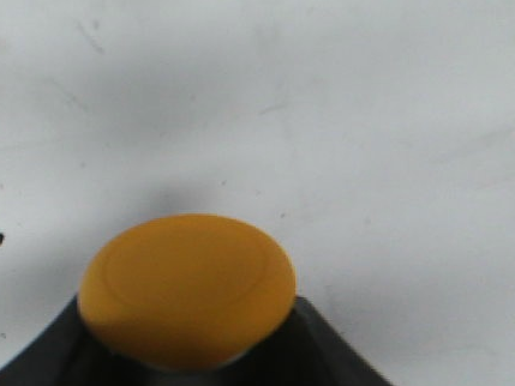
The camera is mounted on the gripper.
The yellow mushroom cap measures 39 millimeters across.
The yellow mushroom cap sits 104 millimeters from the camera.
